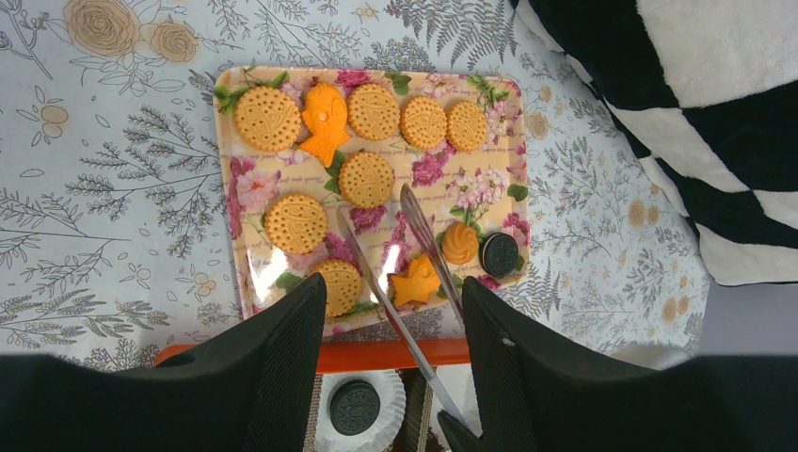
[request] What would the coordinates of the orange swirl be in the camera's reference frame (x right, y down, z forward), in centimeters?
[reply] (5.9, 1.3, 39.3)
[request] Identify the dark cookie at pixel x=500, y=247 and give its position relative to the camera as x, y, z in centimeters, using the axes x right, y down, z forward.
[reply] (10.3, 1.7, 42.1)
